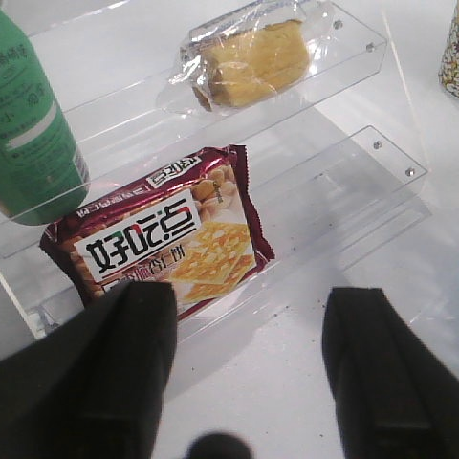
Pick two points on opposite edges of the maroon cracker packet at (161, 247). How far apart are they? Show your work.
True span ≈ 13.7 cm
Edge pixels: (77, 289), (252, 203)
Apparent span = √((252 - 77)² + (289 - 203)²) = 195 px
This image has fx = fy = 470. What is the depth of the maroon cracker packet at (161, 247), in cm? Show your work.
Depth = focal length · true span / apparent span = 470 · 13.7 / 195 = 33.0 cm
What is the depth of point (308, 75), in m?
0.37
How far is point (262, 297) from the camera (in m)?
0.40
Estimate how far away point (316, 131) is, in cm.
52.5
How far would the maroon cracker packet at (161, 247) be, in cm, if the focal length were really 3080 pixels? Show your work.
Depth = focal length · true span / apparent span = 3080 · 13.7 / 195 = 216.4 cm
